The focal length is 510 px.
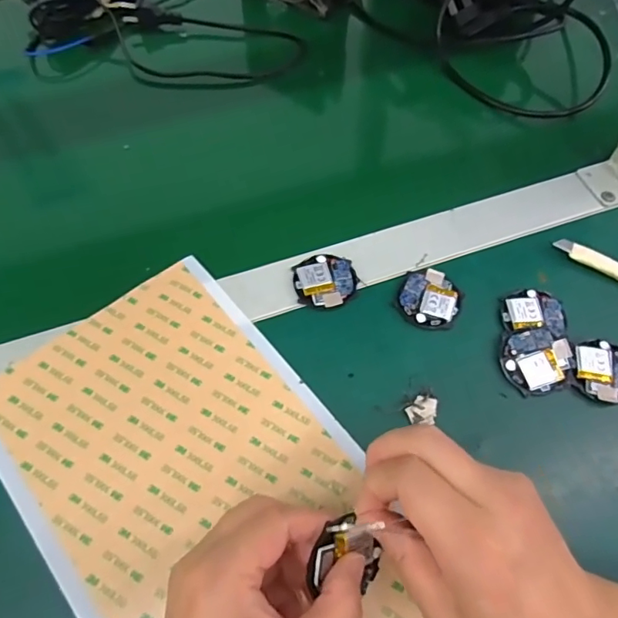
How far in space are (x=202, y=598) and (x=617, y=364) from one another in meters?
0.287

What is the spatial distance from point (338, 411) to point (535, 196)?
240 mm

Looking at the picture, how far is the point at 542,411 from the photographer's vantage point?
0.320 m

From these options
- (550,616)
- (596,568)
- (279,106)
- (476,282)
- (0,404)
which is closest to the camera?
(550,616)

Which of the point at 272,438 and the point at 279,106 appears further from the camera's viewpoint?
the point at 279,106

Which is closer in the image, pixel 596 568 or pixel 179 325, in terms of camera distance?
pixel 596 568

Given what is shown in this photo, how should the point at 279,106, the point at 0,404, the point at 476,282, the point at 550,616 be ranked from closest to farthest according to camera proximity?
the point at 550,616
the point at 0,404
the point at 476,282
the point at 279,106

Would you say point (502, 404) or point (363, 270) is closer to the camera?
point (502, 404)

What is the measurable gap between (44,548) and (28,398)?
0.292 feet

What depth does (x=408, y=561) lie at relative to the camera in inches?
8.77

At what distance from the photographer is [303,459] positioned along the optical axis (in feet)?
1.001

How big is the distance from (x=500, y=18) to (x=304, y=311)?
1.214 ft

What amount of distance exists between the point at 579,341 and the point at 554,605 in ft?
0.612

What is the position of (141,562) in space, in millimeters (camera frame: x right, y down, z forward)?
(-91, 137, 278)

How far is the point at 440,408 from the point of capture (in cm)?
32.0

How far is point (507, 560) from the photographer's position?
0.195 m

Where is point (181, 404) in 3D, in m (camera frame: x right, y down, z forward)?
(-0.079, 0.060, 0.319)

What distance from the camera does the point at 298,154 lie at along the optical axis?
66.7 centimetres

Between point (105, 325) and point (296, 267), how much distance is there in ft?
0.442

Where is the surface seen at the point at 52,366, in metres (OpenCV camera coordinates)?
(-0.164, 0.037, 0.328)

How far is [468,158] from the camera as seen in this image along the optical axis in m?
0.658

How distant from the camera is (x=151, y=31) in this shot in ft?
1.673

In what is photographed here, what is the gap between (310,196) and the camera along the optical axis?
26.53 inches
